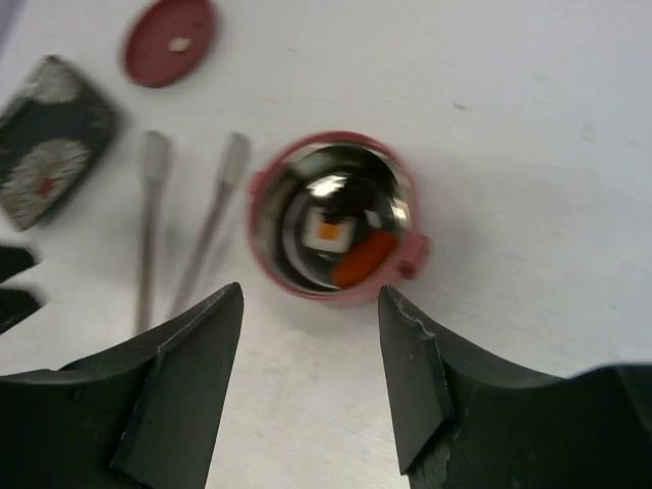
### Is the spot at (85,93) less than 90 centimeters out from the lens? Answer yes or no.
Yes

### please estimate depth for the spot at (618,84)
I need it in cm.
I'd estimate 34.1 centimeters.

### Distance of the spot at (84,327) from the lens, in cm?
44.9 centimeters or so.

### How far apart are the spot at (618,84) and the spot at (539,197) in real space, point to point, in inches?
My estimate is 4.8 inches.

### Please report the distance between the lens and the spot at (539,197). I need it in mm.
Looks like 340 millimeters.

